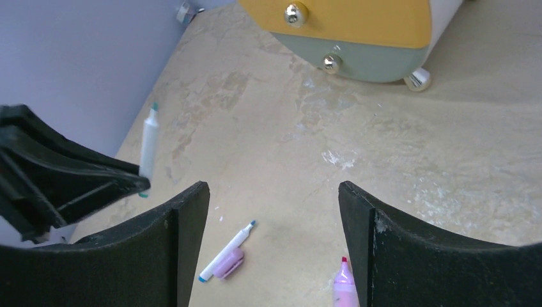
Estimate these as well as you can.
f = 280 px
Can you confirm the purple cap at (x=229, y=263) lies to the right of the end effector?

No

